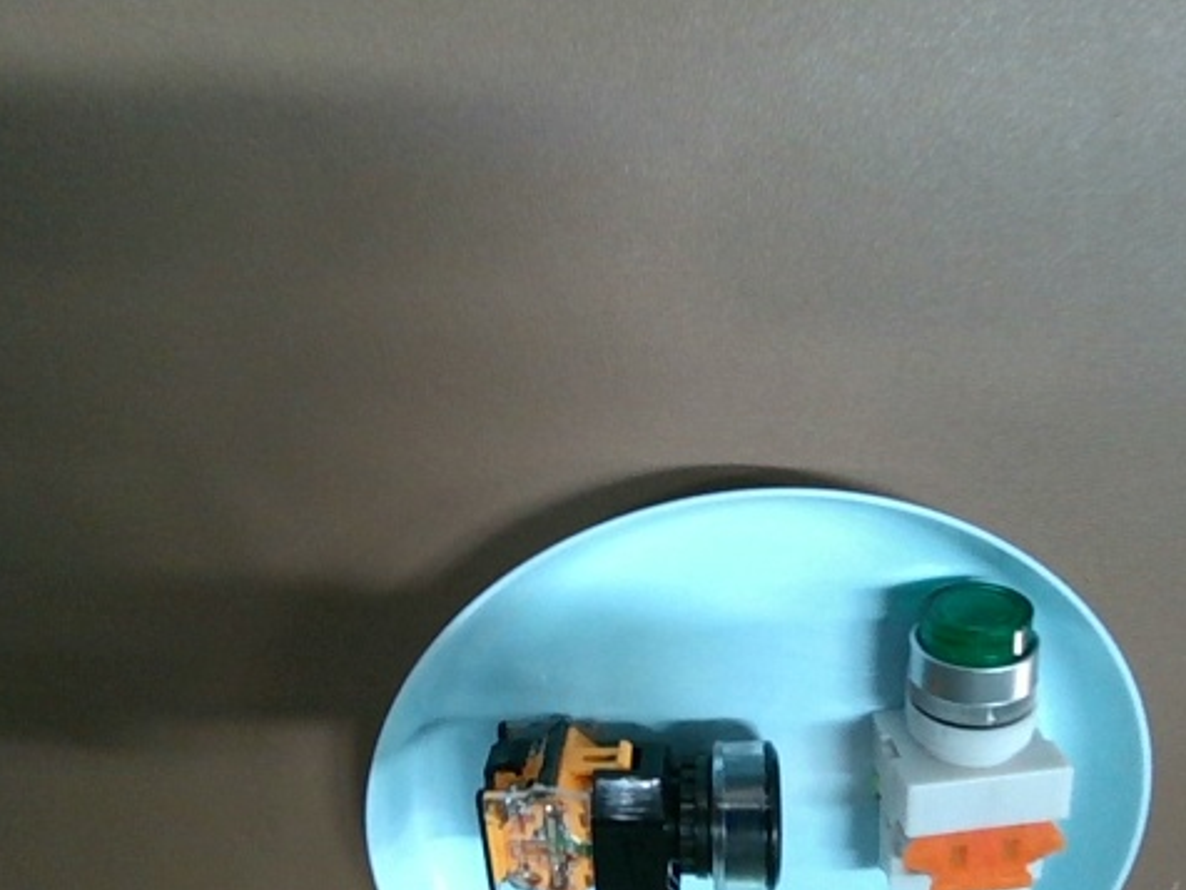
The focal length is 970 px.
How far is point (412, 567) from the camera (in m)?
0.21
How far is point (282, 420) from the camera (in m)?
0.20
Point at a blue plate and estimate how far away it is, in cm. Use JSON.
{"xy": [758, 607], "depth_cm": 21.6}
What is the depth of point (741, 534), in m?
0.21
